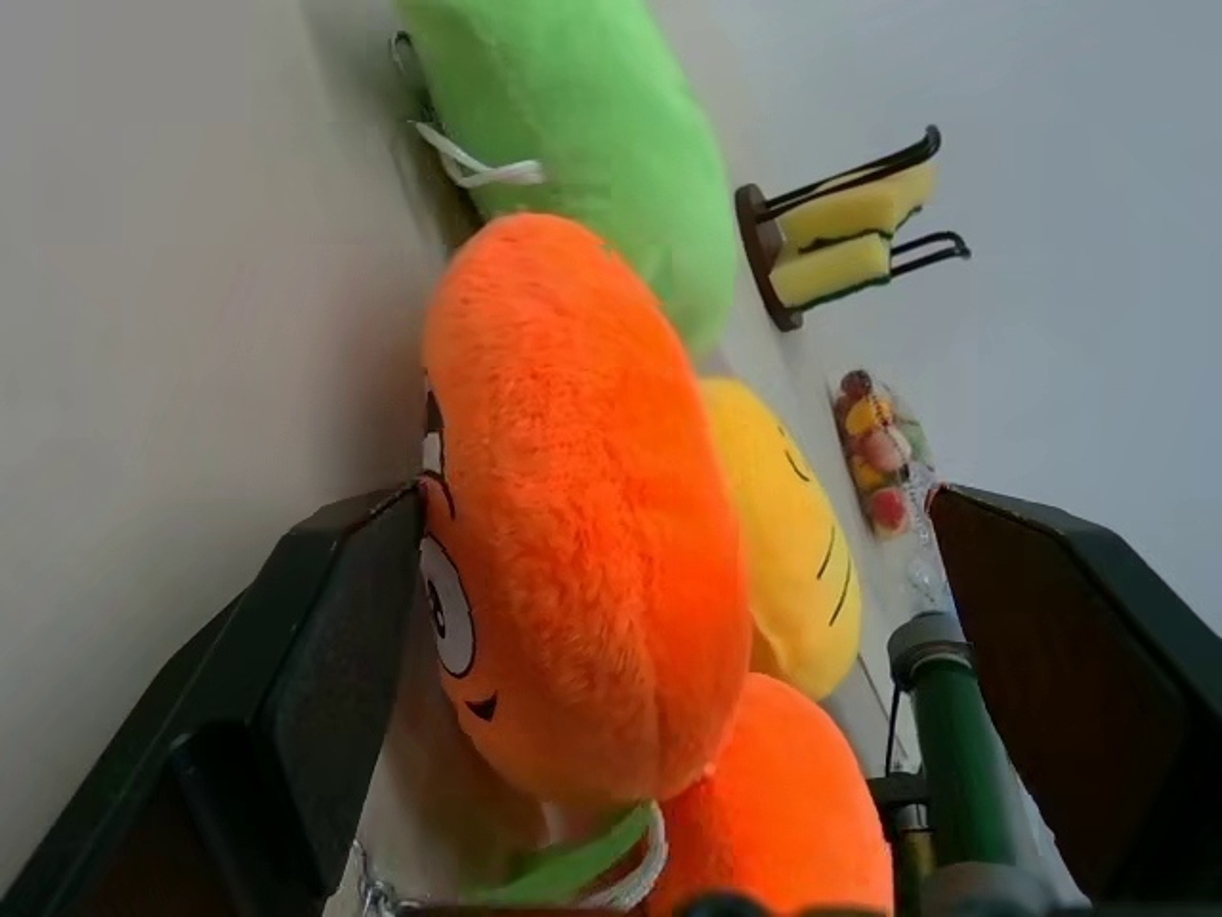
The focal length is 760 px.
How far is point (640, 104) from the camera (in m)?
0.15
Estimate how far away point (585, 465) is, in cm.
9.8
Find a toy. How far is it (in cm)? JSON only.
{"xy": [569, 90], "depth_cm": 14.9}
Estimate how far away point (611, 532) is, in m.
0.10
